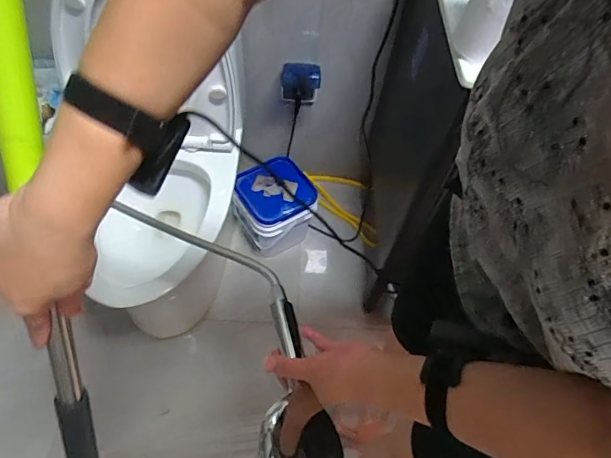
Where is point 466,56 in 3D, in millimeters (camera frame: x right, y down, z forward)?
(232, -251, 680)

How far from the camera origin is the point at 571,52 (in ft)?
0.735

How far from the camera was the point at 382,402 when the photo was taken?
1.530 feet

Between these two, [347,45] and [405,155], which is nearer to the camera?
[347,45]

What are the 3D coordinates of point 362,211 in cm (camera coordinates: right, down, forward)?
(20.2, -6.4, 164.5)

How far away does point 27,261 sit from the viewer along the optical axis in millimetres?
307

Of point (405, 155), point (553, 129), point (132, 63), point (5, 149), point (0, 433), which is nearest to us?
point (553, 129)

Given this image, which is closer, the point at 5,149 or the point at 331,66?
the point at 5,149

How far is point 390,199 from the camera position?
5.178ft

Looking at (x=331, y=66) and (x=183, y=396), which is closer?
(x=183, y=396)

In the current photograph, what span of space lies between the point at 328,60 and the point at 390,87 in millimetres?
236

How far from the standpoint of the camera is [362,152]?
65.50 inches

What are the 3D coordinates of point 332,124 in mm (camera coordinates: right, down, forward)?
(88, -349, 1536)

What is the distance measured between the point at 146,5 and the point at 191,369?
117.0 centimetres

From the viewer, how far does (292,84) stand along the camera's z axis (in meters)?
1.224

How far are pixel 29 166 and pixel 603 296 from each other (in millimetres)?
367

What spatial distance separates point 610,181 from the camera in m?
0.225

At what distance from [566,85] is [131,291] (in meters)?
0.905

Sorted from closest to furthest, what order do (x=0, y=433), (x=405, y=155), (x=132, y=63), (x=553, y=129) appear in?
(x=553, y=129), (x=132, y=63), (x=0, y=433), (x=405, y=155)

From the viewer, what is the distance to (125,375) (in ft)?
3.923

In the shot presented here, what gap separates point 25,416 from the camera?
4.022 ft

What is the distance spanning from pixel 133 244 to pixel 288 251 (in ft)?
2.243

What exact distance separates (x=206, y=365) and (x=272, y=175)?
60.3cm
